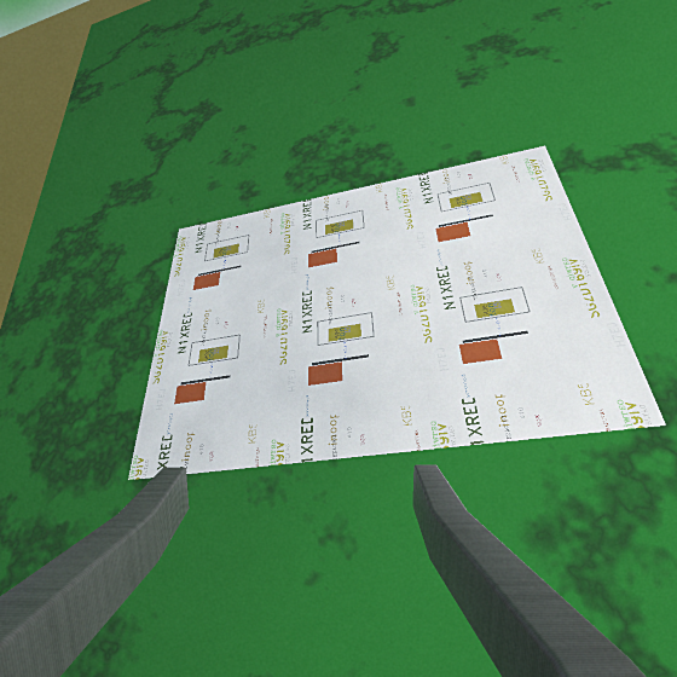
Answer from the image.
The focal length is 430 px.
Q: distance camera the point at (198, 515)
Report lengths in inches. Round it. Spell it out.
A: Ten inches
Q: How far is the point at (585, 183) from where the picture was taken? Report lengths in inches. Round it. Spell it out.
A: Eleven inches
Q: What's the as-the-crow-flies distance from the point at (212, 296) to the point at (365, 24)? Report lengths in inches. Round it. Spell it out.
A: Fourteen inches
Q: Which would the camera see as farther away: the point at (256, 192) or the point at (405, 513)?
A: The point at (256, 192)
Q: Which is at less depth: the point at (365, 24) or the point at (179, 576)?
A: The point at (179, 576)
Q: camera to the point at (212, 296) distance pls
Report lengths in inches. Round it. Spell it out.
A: Thirteen inches
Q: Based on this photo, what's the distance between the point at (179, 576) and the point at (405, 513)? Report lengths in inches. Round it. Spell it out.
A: Five inches
